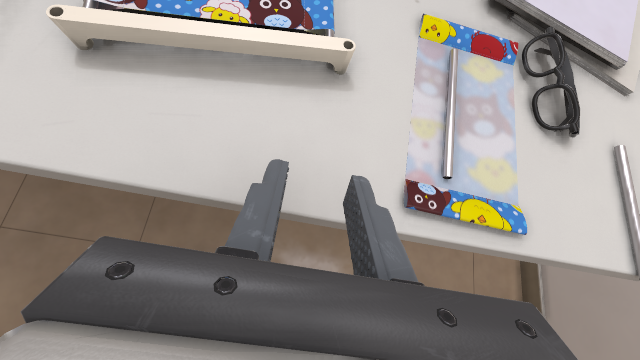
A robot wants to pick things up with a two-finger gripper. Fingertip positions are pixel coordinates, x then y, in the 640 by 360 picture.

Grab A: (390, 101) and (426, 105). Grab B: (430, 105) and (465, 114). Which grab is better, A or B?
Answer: B

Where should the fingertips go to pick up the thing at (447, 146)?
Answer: [[435, 107], [460, 114]]

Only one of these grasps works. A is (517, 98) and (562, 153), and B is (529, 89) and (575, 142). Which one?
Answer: B

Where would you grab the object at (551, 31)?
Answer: [[518, 75], [562, 100]]

